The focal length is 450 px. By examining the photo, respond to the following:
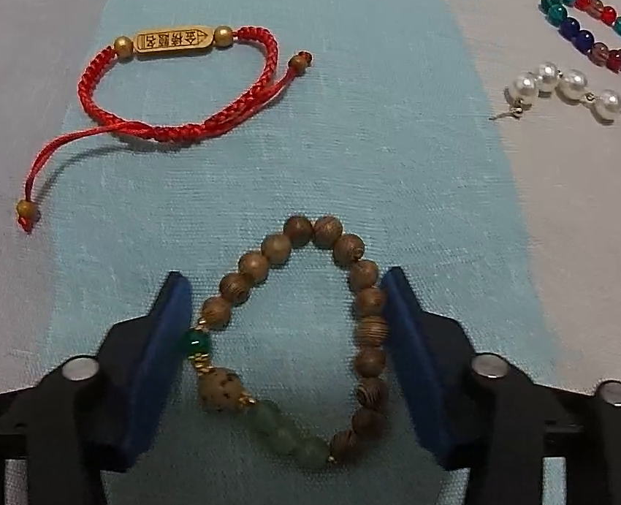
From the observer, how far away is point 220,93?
5.43 inches

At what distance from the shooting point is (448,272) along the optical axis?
0.398ft

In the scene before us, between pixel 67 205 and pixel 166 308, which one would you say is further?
pixel 67 205

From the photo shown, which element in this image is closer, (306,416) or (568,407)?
(568,407)

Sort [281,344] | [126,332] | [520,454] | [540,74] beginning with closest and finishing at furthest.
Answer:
[520,454]
[126,332]
[281,344]
[540,74]

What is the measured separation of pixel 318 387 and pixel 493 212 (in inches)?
2.84

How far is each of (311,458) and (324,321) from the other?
35mm

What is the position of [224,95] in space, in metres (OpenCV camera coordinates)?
(-0.028, -0.051, 0.138)

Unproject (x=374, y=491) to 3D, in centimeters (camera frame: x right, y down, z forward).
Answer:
(1.6, 6.0, 9.9)

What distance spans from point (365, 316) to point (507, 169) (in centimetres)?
6.8

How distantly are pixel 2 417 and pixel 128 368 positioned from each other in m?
0.029

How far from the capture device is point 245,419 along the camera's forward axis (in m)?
0.103

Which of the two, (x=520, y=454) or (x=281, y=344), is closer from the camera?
(x=520, y=454)

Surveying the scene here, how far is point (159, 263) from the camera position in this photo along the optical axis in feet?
0.381

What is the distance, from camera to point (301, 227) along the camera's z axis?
120mm

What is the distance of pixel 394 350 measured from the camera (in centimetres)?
10.4

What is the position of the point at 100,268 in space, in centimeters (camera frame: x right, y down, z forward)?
(-5.7, 0.6, 11.4)

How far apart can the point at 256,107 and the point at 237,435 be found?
96 mm

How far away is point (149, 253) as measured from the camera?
0.117 m

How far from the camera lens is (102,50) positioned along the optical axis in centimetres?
13.7

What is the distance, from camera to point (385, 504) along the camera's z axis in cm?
9.8

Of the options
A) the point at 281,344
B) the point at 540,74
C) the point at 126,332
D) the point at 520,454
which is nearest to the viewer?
the point at 520,454

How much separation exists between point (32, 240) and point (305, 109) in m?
0.095
